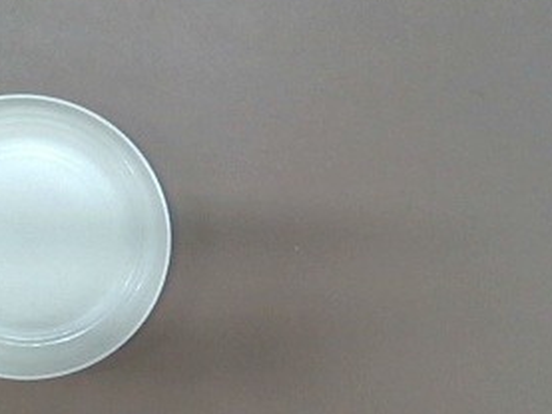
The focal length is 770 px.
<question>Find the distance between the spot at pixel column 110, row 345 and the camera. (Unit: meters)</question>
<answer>about 0.527 m</answer>
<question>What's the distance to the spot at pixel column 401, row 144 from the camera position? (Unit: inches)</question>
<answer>about 22.4 in</answer>
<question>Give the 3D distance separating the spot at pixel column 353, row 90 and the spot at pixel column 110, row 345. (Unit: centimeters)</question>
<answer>about 24.7 cm</answer>
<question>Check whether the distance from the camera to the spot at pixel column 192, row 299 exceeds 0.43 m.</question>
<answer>yes</answer>
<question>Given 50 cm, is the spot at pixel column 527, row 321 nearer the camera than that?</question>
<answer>no</answer>
